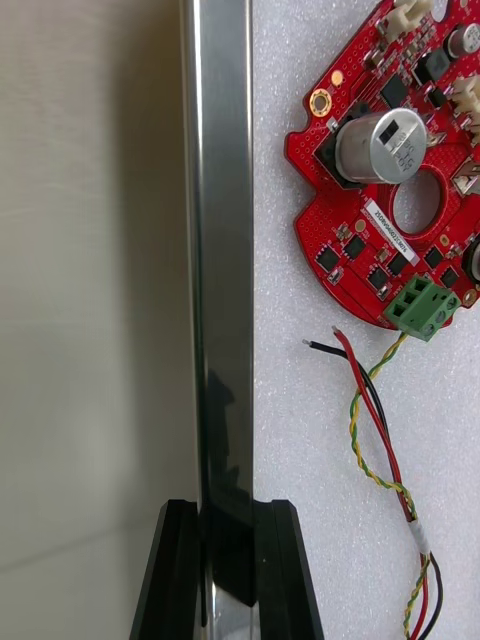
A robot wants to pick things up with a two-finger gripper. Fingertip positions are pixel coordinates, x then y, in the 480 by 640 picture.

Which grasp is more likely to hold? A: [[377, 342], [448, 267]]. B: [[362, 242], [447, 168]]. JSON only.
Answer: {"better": "A", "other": "misses"}

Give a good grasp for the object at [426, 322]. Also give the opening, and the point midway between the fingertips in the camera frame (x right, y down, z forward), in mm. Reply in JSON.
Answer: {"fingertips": [[375, 353], [455, 261]], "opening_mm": 45, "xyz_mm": [68, -5, 144]}

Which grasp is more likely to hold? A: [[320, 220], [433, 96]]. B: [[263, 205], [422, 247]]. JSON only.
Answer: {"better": "A", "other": "misses"}

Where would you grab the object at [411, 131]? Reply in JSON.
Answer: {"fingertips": [[366, 73], [379, 220]]}

